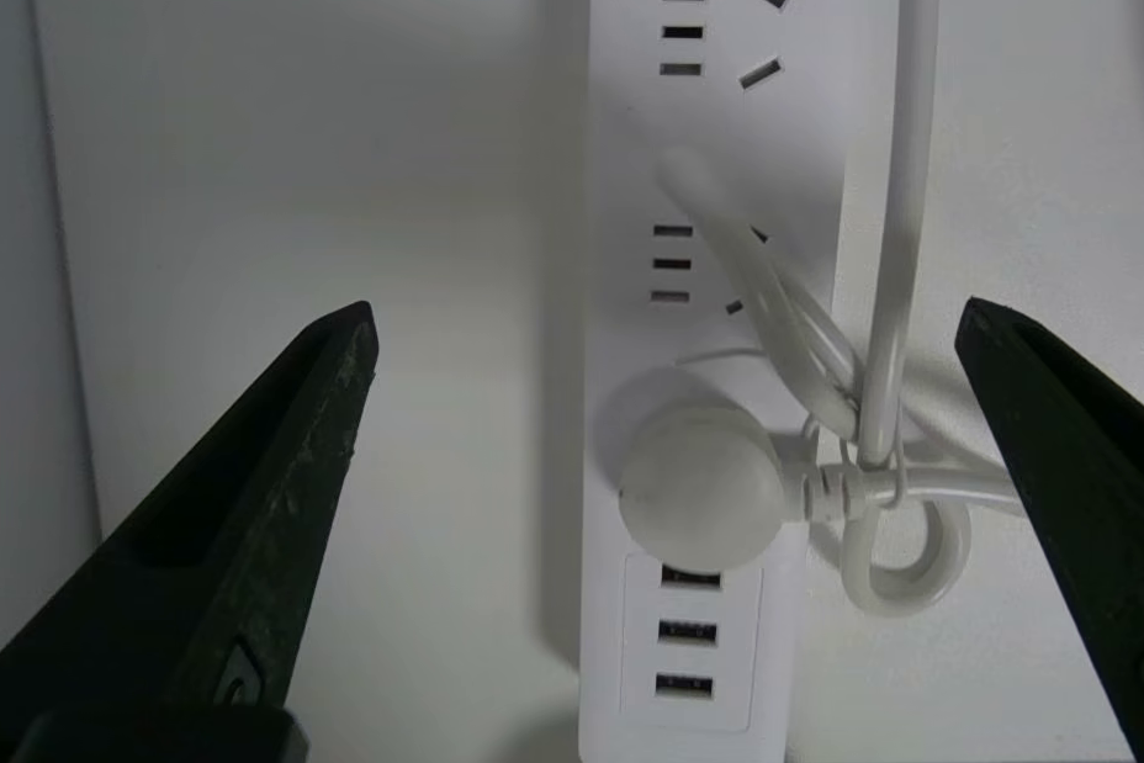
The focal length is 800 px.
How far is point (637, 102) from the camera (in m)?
0.145
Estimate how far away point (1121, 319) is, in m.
0.180
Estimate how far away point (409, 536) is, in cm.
21.8
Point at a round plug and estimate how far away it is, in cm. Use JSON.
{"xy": [698, 488], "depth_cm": 15.5}
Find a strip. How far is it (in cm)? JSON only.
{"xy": [713, 181], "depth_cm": 14.7}
